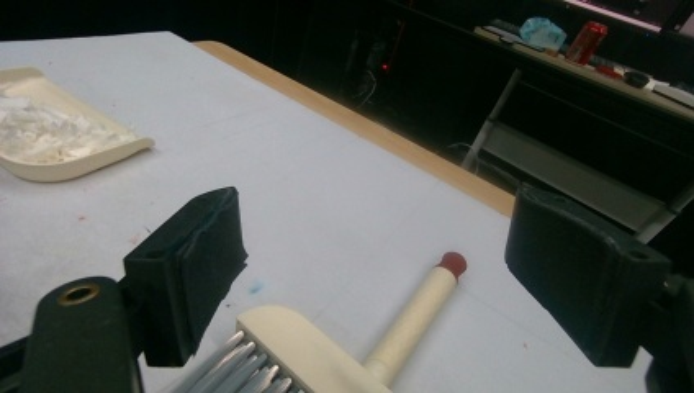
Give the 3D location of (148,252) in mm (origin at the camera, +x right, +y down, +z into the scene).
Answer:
(-36, 10, 65)

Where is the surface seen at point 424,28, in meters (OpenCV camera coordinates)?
(0.242, -0.518, 1.095)

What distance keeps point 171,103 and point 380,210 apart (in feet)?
0.906

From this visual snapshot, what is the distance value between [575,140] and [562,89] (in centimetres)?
21.5

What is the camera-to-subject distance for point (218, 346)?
0.212m

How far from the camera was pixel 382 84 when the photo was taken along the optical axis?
6.827ft

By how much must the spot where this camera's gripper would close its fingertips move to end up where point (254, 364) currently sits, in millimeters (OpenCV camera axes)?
(-59, 85, 80)

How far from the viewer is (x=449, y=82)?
179.7 cm

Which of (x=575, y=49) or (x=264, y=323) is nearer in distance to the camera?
(x=264, y=323)

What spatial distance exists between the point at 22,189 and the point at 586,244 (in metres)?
0.350

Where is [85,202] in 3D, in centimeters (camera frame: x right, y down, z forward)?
(-20.0, 0.5, 27.1)

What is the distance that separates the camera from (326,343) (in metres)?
0.206

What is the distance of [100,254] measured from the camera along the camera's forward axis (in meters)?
0.239

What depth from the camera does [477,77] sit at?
5.463ft

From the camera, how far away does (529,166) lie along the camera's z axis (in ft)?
5.240

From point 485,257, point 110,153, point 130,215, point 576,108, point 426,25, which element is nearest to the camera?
point 130,215

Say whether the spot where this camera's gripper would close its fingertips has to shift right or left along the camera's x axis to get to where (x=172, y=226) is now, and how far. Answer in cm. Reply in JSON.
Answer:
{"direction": "left", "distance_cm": 4.6}

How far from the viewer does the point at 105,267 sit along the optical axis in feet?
0.763

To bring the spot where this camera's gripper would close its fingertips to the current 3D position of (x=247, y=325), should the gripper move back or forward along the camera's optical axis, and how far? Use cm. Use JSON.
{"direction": "forward", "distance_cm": 9.1}

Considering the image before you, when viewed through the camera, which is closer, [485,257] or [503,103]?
[485,257]

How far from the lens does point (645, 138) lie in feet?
4.287

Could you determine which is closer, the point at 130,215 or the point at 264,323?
the point at 264,323

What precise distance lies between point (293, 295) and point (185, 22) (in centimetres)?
124.5

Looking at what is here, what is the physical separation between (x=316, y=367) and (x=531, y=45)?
4.072 feet

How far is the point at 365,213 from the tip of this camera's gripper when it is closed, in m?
0.237

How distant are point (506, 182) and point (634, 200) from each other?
50.7 centimetres

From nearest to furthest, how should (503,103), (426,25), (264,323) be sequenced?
(264,323) → (426,25) → (503,103)
